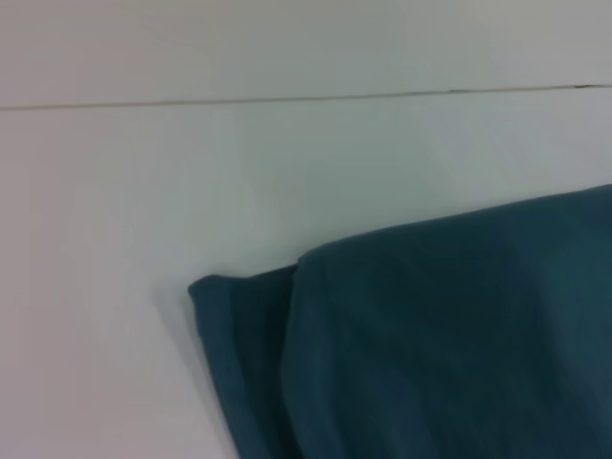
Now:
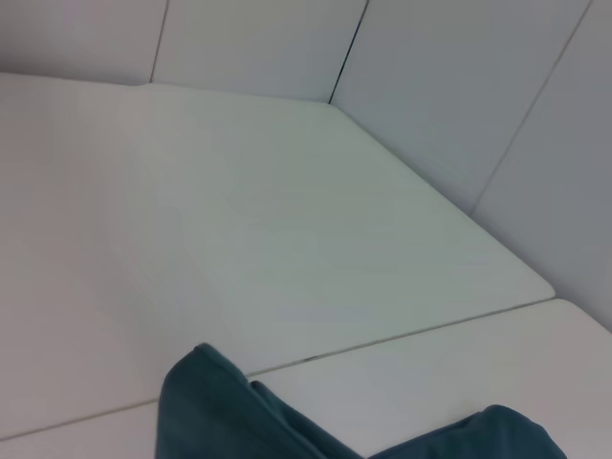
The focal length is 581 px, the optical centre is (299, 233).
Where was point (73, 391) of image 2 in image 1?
[295, 67]
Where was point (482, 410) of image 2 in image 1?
out of view
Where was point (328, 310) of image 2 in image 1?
[595, 37]
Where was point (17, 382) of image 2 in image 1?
[232, 46]
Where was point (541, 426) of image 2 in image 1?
out of view
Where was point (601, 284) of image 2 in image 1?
out of view
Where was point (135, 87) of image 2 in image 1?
out of view
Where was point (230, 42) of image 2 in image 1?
out of view
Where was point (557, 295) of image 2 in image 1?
out of view
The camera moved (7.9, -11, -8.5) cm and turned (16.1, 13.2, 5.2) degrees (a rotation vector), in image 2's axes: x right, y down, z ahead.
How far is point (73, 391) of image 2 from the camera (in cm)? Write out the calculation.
In image 1: (295, 67)
Lens distortion: small
With the camera's turn undone = (295, 67) rotated by (-16.1, -13.2, -5.2) degrees = (153, 240)
Parallax in y = 240 - 391 = -151 px
Pixels from centre = 240 - 233 = 7 px
Depth = (focal length · move down - pixels from centre · move ahead) / parallax = (581 · (-11) - 7 · (-8.5)) / (-151) = (-6391 - (-59.5)) / (-151) = -6331.5 / (-151) = 41.9 cm
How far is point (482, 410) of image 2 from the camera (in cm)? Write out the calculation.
In image 1: out of view, so can't triangulate
Estimated depth ≈ 56.5 cm
